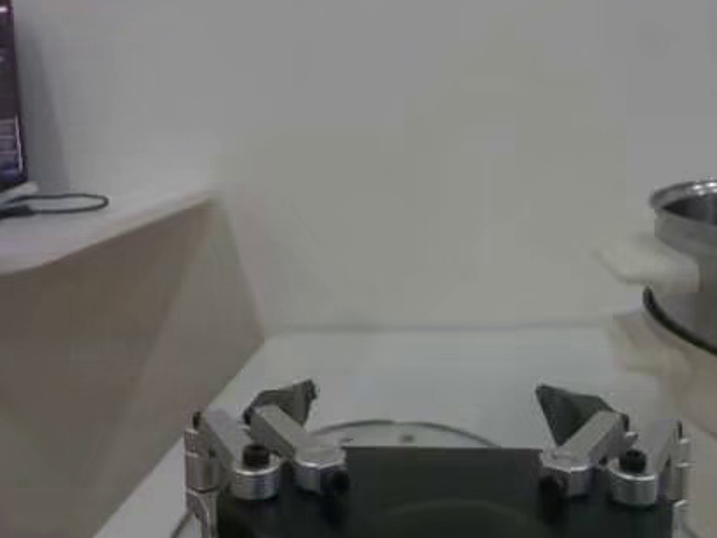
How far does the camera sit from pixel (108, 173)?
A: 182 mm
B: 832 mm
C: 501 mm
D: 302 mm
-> B
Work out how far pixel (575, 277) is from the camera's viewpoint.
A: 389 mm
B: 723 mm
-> B
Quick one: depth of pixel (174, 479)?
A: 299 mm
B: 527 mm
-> B
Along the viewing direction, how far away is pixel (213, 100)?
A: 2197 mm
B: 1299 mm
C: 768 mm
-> C
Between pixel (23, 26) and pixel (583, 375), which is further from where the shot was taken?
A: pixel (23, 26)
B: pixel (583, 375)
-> A
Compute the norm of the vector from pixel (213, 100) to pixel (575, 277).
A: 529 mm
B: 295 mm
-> A
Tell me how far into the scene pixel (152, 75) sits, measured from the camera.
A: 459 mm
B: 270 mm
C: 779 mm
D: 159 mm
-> C
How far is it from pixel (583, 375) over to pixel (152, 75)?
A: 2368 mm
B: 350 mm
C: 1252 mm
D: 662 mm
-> D
